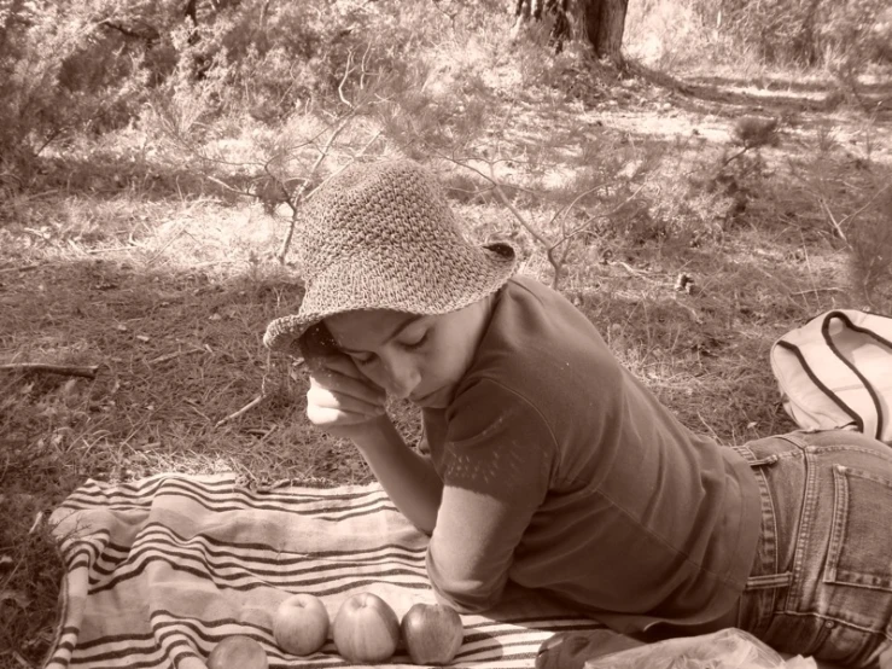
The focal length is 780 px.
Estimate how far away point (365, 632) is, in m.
2.135
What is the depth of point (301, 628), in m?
2.178
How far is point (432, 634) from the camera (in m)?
2.139
